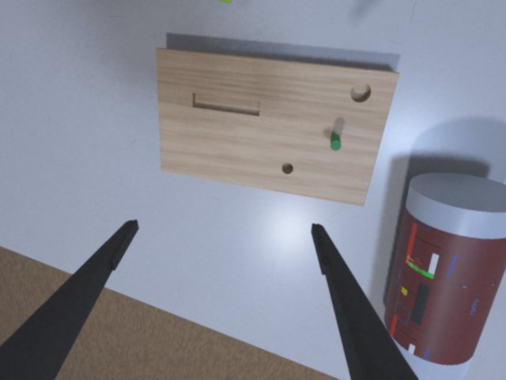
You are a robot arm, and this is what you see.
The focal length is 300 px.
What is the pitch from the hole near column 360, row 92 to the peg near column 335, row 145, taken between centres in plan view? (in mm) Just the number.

31

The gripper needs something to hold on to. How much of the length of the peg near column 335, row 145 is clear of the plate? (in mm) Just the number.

17

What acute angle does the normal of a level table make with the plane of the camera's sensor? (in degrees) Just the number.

63

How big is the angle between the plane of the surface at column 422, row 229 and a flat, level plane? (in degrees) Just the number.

54

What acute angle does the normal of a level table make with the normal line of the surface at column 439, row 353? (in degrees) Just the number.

4

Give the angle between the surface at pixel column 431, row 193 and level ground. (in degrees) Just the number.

90

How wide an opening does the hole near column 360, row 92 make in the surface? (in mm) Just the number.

12

